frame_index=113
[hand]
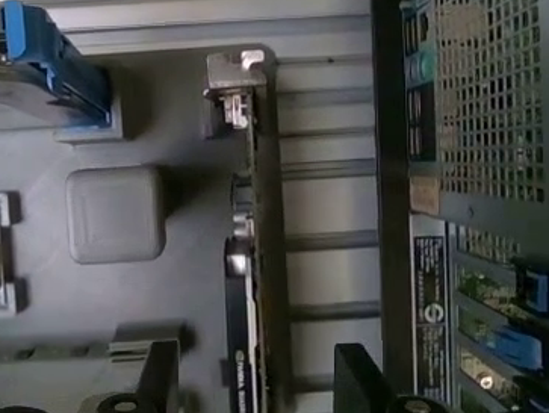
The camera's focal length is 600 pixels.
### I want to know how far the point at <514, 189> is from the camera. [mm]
210 millimetres, roughly.

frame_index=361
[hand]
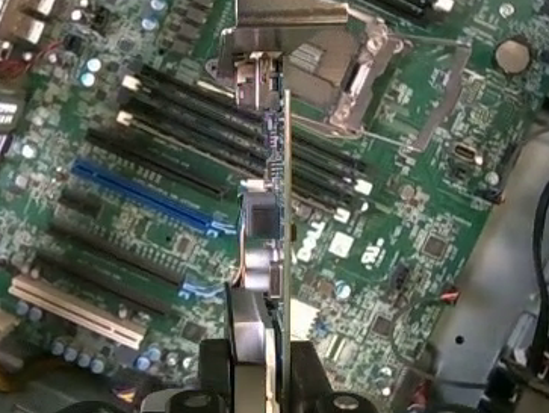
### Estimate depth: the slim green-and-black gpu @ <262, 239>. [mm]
Depth: 150 millimetres.

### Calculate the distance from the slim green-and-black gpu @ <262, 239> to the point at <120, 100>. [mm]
About 212 millimetres.

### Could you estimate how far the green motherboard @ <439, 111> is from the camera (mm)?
The camera is 305 millimetres from the green motherboard @ <439, 111>.

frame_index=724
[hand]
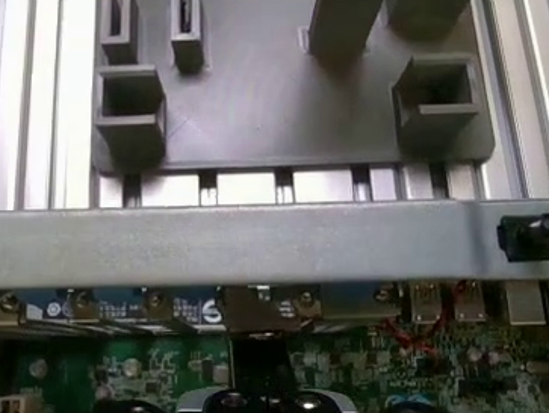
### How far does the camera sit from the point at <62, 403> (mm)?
Close to 256 millimetres.

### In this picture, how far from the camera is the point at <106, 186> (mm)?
302 millimetres, roughly.

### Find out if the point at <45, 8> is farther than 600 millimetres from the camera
no

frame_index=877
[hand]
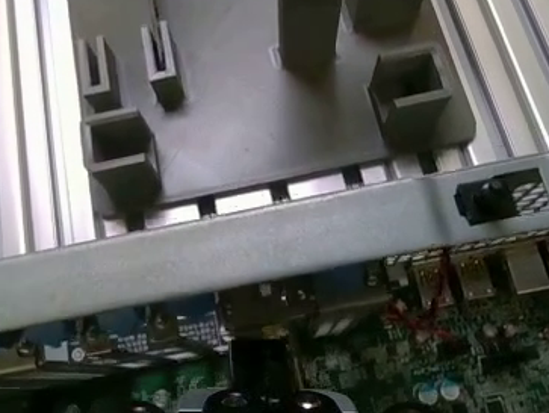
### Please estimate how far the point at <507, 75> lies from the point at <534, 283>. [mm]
About 135 millimetres apart.

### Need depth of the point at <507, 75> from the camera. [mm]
The point at <507, 75> sits about 337 millimetres away.

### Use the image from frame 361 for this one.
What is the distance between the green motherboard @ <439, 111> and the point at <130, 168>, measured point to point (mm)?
Somewhere around 178 millimetres.

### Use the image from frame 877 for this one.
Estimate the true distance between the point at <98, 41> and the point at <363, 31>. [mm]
Around 148 millimetres.

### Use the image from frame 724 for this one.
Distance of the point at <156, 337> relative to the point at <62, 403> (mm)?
They're about 50 millimetres apart.

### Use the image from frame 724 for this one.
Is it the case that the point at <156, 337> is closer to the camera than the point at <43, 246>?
no

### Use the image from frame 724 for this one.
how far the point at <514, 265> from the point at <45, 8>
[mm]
Straight line: 294 millimetres.

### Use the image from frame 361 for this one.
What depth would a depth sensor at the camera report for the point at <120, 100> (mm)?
Around 332 millimetres.

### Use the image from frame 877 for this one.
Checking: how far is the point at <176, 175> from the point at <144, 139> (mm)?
Close to 26 millimetres.

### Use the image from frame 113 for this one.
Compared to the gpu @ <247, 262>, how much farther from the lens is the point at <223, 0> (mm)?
The point at <223, 0> sits 72 millimetres further back.

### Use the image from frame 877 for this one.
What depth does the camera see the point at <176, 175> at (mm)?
Roughly 316 millimetres from the viewpoint.

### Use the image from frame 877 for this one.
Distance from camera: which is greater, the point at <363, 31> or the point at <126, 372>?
The point at <363, 31>, it's more distant.

